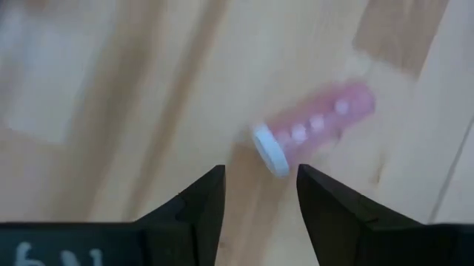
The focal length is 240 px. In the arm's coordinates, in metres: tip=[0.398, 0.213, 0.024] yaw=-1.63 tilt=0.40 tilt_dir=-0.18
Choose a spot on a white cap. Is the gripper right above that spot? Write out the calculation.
White cap: pixel (270, 151)
Going straight down, the gripper lands at: (256, 168)
Gap right in the picture ≈ 0.006 m
Gap up in the picture ≈ 0.010 m
Picture right, in the arm's axes = (cos(yaw), sin(yaw)) = (cos(-1.63), sin(-1.63)) = (-0.059, -0.998)
Picture up, in the arm's axes = (-sin(yaw), cos(yaw)) = (0.998, -0.059)
Move = gap right · picture right + gap up · picture up = 0.006 · (-0.059, -0.998) + 0.010 · (0.998, -0.059) = (0.010, -0.007) m
Target = tip + move = (0.398, 0.213) + (0.010, -0.007) = (0.408, 0.206) m
Distance to move = √(0.010² + (-0.007)²) = 0.012 m
Lined up (within 0.02 m)? 0.012 < 0.02, so yes
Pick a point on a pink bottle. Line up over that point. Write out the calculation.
Pink bottle: pixel (308, 125)
Going straight down, the gripper lands at: (256, 168)
Gap right in the picture ≈ 0.031 m
Gap up in the picture ≈ 0.025 m
Picture right, in the arm's axes = (cos(yaw), sin(yaw)) = (cos(-1.63), sin(-1.63)) = (-0.059, -0.998)
Picture up, in the arm's axes = (-sin(yaw), cos(yaw)) = (0.998, -0.059)
Move = gap right · picture right + gap up · picture up = 0.031 · (-0.059, -0.998) + 0.025 · (0.998, -0.059) = (0.023, -0.032) m
Target = tip + move = (0.398, 0.213) + (0.023, -0.032) = (0.421, 0.181) m
Distance to move = √(0.023² + (-0.032)²) = 0.039 m
Lined up before moving (within 0.02 m)? 0.039 ≥ 0.02, so no
